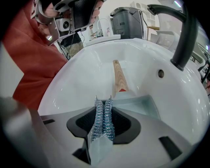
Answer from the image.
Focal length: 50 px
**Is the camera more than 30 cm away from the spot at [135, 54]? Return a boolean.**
false

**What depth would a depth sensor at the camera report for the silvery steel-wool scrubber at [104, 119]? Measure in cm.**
It's 8.0 cm away.

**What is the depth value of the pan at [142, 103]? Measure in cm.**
It's roughly 13.0 cm from the lens.

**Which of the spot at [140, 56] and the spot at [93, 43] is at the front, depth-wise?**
The spot at [140, 56] is nearer the lens.

